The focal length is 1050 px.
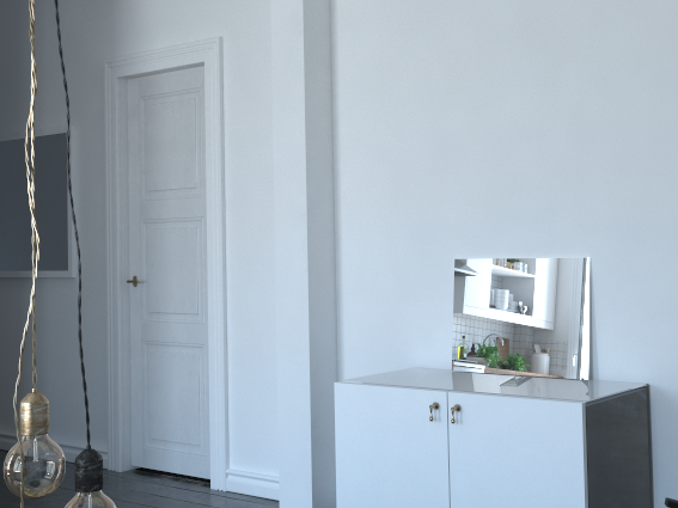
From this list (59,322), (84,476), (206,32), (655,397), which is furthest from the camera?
(59,322)

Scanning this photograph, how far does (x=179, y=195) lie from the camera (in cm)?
618

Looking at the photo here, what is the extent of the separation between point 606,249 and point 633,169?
350mm

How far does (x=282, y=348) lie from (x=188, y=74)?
181cm

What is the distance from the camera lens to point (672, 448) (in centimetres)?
411

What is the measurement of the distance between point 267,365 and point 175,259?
3.21ft

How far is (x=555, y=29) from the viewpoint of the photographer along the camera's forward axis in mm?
4415

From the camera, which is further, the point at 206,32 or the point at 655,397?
the point at 206,32

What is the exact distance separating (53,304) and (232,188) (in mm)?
1819

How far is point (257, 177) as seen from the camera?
18.6 feet

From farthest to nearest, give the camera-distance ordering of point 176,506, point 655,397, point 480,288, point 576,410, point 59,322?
point 59,322
point 176,506
point 480,288
point 655,397
point 576,410

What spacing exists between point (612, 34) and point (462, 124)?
83cm

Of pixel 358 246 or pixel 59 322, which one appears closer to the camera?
pixel 358 246

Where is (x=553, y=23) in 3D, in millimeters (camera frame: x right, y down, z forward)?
(917, -991, 4419)

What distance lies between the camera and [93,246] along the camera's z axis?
6642mm

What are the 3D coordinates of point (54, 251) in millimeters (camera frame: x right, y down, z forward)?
(-1800, -22, 6886)

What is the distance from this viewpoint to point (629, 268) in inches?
166

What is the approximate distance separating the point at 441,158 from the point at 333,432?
1477 millimetres

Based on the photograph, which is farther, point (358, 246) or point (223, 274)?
point (223, 274)

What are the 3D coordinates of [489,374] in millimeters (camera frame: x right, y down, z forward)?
(902, 721, 6290)

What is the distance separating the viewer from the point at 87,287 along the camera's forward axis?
6.69m

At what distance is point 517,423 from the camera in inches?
155

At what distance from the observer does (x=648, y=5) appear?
4121 millimetres
